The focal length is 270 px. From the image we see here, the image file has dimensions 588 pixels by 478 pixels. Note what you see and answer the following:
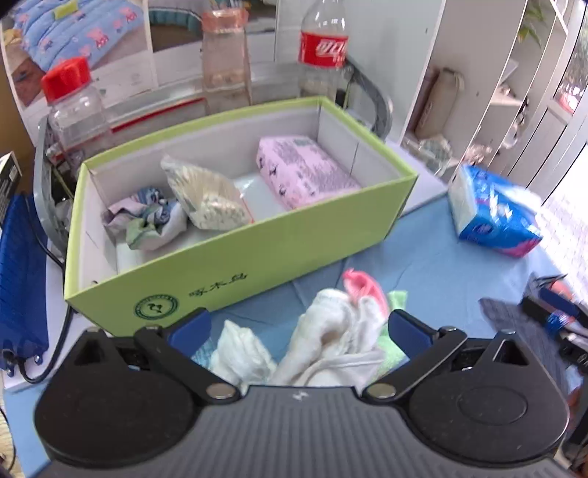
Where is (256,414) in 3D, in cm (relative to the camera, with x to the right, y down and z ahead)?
(-1.0, 3.7, 5.1)

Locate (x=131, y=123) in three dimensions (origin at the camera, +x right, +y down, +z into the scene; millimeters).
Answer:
(-214, -152, 269)

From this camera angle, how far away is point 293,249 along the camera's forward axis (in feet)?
0.67

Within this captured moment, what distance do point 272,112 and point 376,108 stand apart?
140 millimetres

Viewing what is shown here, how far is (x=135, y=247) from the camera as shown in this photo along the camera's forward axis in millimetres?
210

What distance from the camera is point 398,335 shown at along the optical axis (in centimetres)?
12.3

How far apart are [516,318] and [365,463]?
0.33 m

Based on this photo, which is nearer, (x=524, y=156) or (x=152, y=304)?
(x=152, y=304)

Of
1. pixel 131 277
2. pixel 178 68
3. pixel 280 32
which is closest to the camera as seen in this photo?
pixel 131 277

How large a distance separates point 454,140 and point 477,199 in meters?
0.43

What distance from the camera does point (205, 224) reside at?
0.23 m

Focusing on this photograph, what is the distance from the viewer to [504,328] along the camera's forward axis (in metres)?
0.24

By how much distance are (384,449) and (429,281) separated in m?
0.26

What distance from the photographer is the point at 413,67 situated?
0.30 metres

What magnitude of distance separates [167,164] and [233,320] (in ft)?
0.54

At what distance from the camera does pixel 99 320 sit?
14.9cm

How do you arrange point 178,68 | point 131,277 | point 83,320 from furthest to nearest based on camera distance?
point 178,68 > point 83,320 > point 131,277

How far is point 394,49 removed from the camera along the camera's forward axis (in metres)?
0.31

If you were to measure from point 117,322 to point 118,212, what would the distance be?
0.12m

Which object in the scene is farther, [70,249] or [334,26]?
[334,26]

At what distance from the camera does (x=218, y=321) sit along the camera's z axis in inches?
8.89

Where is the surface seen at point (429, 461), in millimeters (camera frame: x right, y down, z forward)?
(24, 41, 35)

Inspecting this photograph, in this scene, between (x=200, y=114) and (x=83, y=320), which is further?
(x=200, y=114)
